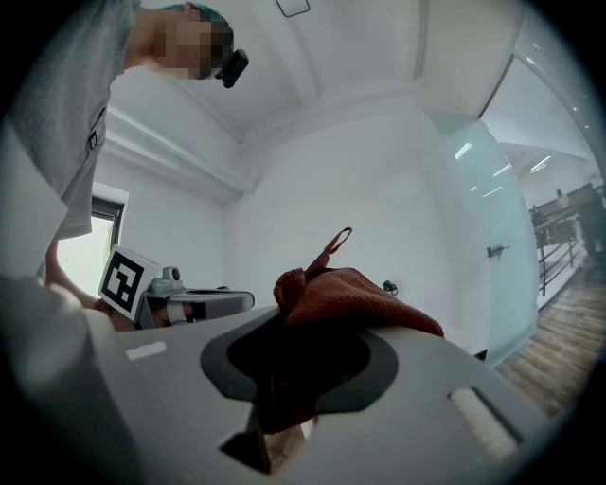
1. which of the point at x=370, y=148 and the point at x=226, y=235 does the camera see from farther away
The point at x=226, y=235, it's more distant.
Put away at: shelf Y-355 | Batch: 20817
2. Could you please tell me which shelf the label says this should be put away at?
The label says it should go on shelf Y-355.
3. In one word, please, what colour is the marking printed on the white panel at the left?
Black
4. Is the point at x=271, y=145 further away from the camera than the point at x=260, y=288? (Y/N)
Y
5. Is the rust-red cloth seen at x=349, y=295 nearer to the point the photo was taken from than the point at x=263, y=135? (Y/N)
Y
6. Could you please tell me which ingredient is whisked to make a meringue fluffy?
Egg whites
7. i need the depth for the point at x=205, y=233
1.44 meters or so.
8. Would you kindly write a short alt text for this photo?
A reddish cloth with a small loop is seen up close in a white room, with a person leaning in at the left.
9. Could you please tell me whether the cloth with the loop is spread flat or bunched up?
Bunched up
